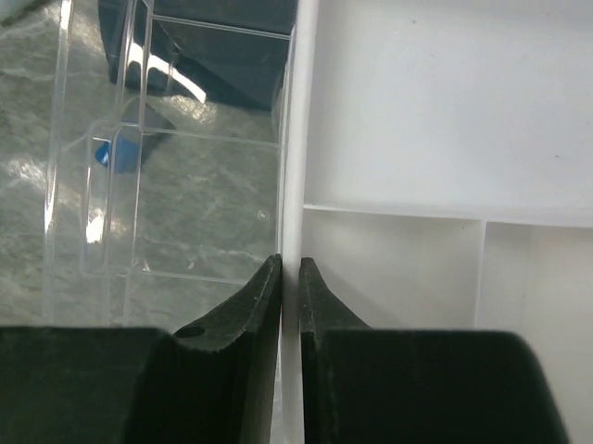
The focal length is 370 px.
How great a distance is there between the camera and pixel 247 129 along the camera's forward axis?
0.344 metres

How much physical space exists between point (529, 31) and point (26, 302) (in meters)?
0.440

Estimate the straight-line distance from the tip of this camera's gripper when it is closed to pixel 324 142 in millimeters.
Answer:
53

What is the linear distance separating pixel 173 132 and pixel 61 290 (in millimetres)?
187

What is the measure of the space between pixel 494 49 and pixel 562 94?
0.037 m

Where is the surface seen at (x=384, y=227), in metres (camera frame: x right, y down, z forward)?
(0.037, 0.003, 0.164)

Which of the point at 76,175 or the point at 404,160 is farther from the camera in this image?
the point at 76,175

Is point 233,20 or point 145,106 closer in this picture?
point 233,20

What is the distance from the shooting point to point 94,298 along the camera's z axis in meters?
0.350

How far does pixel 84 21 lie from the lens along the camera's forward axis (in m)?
0.322

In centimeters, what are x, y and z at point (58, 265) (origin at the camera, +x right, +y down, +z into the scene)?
(-23.4, 4.4, 34.4)

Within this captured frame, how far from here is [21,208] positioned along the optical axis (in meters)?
0.336

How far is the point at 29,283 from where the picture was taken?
34.4 centimetres

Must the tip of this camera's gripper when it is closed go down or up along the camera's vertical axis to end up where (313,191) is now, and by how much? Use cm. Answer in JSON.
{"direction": "up", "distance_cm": 3.1}

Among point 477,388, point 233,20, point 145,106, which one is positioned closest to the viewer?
point 477,388

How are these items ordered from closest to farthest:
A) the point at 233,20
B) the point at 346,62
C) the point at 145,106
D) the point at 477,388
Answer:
the point at 477,388, the point at 346,62, the point at 233,20, the point at 145,106

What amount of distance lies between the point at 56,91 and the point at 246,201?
197 millimetres

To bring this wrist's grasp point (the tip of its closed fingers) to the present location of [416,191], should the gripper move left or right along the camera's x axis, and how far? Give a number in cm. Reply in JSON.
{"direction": "right", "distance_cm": 5.4}

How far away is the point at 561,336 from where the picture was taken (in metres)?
0.175

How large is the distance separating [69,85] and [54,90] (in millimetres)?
15

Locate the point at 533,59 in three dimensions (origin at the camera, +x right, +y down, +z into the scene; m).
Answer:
(0.099, -0.069, 0.156)

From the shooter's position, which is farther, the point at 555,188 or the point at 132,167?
the point at 132,167

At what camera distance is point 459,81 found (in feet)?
0.504

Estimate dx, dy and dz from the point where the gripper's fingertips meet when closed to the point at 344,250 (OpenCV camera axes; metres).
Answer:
(0.023, -0.005, 0.014)

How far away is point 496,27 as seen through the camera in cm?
15.3

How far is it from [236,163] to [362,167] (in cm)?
21.4

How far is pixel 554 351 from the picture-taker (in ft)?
0.577
